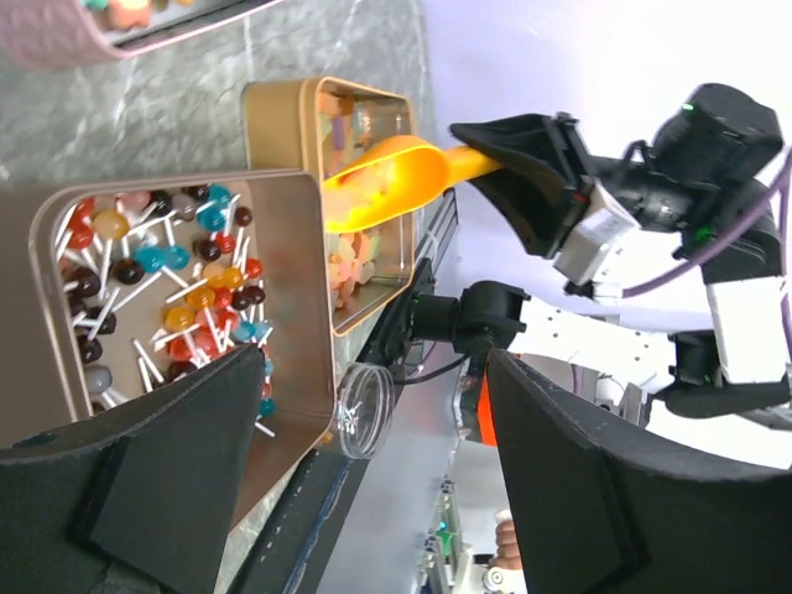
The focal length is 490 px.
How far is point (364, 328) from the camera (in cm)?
54.7
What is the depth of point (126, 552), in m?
0.07
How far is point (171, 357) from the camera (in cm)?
27.3
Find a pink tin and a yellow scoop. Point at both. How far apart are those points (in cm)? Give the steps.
Pink tin: at (45, 34), depth ≈ 17.8 cm
Yellow scoop: at (405, 172), depth ≈ 38.3 cm
Gap across the image ≈ 13.8 cm
Depth gap = 38.3 − 17.8 = 20.5 cm
Total distance = √(gap across the image² + depth gap²) = √(13.8² + 20.5²) = 24.7 cm
